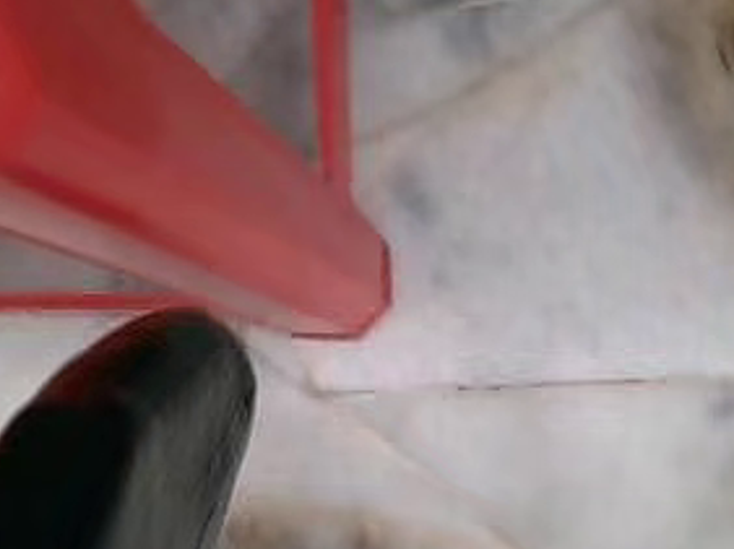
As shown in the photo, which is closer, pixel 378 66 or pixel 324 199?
pixel 324 199

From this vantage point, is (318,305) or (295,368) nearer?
(318,305)

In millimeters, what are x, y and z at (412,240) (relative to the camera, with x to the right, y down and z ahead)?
(28, -20, 654)

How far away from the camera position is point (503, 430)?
25.18 inches

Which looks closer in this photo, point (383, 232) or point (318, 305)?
point (318, 305)

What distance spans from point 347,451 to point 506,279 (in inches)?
5.64

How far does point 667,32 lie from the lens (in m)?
0.643

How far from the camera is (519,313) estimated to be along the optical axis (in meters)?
0.643

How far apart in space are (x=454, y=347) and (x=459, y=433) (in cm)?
5.2

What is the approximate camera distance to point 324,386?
65.6 centimetres

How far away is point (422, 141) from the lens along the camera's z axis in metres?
0.657

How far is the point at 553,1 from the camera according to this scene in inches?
25.69

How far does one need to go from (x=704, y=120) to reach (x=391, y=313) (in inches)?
8.70

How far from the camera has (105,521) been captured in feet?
0.218

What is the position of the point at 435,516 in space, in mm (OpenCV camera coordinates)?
(42, 147, 642)

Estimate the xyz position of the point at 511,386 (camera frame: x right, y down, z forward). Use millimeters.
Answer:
(87, 68, 641)

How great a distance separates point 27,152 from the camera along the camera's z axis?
0.801 ft

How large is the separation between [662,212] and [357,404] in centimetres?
21.8

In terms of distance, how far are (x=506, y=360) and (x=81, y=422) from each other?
580 mm

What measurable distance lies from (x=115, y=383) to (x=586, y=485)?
23.01 inches

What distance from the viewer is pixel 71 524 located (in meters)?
0.065
